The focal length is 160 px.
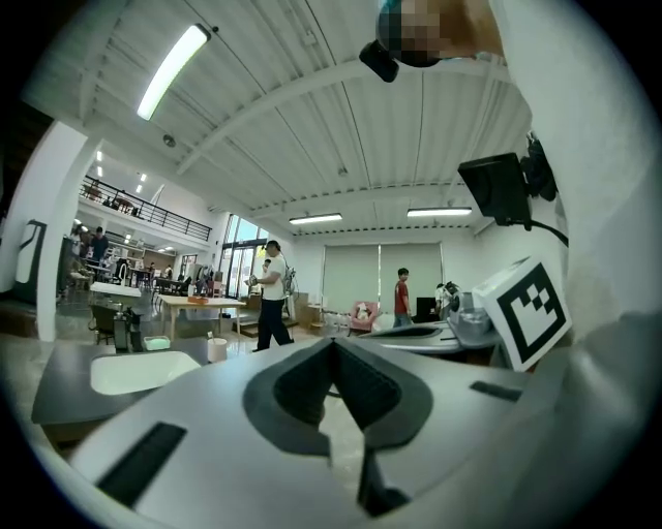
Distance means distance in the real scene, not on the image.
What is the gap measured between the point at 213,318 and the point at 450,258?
17.032ft

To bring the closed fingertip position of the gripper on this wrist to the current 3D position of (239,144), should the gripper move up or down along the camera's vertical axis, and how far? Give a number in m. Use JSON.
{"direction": "up", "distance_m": 1.483}

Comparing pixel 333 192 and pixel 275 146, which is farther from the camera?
pixel 333 192

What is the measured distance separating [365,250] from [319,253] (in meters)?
1.258

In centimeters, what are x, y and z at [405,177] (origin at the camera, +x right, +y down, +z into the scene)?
(105.6, -120.8, 193.4)

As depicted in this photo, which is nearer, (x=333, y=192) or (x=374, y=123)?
(x=374, y=123)

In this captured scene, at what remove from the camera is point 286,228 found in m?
4.135

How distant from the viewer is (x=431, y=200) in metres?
2.394

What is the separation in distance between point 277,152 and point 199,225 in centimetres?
354.8

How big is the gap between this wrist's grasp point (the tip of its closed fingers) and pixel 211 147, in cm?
250.6

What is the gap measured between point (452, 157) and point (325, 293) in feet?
12.412

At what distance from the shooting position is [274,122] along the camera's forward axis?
123.1 centimetres

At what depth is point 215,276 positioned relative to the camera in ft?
13.684

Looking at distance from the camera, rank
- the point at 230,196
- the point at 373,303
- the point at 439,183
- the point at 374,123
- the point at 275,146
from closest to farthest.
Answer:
the point at 374,123, the point at 275,146, the point at 439,183, the point at 230,196, the point at 373,303

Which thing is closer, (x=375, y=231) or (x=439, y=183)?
(x=439, y=183)

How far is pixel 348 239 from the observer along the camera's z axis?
4.105 metres

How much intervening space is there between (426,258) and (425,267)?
0.215m

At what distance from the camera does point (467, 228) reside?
128.21 inches

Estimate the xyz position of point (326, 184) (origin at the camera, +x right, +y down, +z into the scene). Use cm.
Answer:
(-8.5, -121.5, 228.8)

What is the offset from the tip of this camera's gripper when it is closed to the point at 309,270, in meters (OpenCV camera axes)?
(-0.609, 0.178, 4.109)

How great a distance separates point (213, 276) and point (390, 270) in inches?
203.31

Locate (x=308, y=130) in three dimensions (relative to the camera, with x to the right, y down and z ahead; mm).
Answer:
(-244, -1395, 1354)

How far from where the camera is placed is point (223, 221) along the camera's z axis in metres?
4.012

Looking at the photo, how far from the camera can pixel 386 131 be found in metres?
1.291

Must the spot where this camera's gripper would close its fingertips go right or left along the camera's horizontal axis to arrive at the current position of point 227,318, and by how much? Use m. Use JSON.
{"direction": "left", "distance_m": 1.910}

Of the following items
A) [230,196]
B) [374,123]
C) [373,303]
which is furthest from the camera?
[373,303]

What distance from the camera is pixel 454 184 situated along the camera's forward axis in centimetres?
186.9
